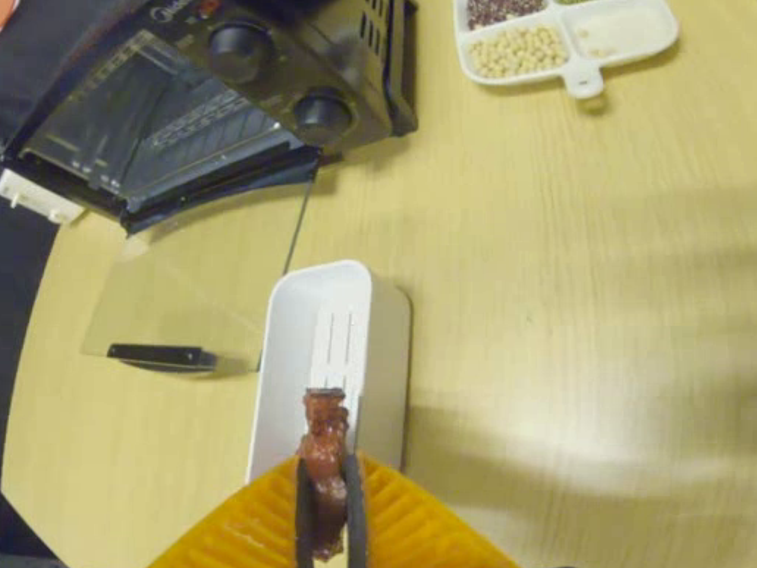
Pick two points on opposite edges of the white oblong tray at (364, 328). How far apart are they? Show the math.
True span ≈ 8.1 cm
Edge pixels: (258, 368), (407, 376)
Span in the image = √((407 − 258)² + (376 − 368)²) = 149 px
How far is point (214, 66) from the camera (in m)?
0.243
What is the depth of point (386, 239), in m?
0.299
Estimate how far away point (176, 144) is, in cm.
45.4
